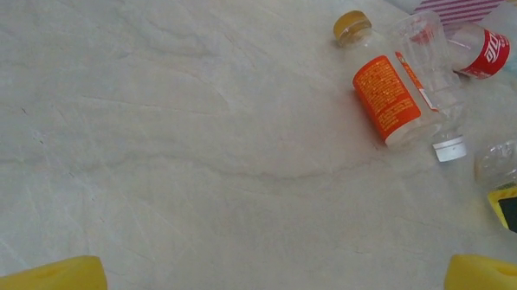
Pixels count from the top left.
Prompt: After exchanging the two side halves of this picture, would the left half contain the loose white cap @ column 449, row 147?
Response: yes

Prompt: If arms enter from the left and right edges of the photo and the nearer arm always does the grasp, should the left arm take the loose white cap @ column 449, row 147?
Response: no

